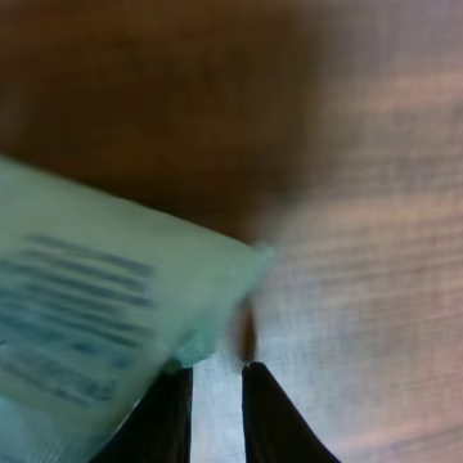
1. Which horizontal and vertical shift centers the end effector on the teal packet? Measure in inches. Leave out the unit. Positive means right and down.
-1.6, -1.0
